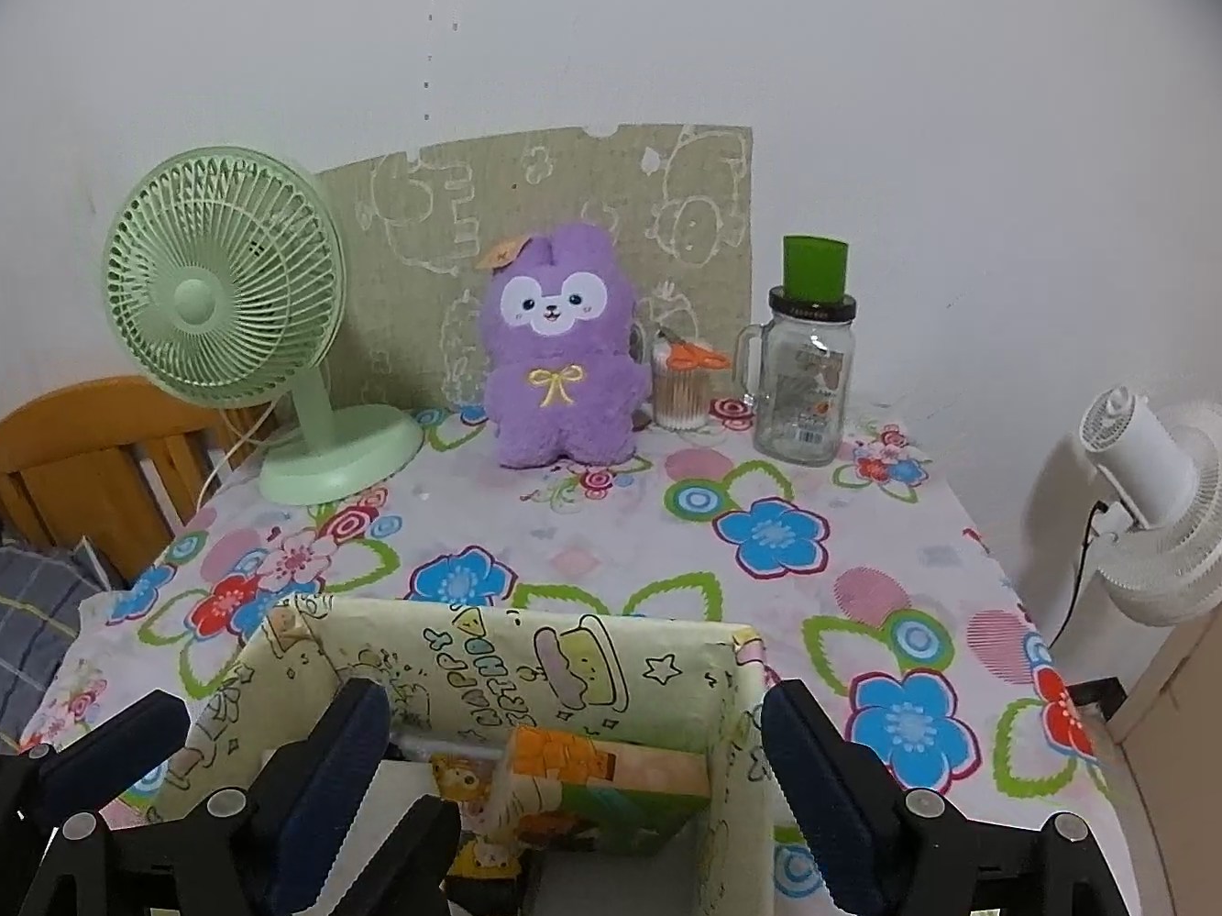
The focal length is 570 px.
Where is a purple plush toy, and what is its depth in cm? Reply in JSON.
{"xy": [560, 359], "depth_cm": 44.9}
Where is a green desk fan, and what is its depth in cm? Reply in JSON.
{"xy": [239, 314], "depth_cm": 33.5}
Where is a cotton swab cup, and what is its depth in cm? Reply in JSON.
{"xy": [684, 387], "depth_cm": 49.7}
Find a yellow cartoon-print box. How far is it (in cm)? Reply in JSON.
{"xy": [487, 653], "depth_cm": 21.7}
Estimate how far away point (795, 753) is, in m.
0.091
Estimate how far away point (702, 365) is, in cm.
44.6
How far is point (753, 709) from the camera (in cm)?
16.6
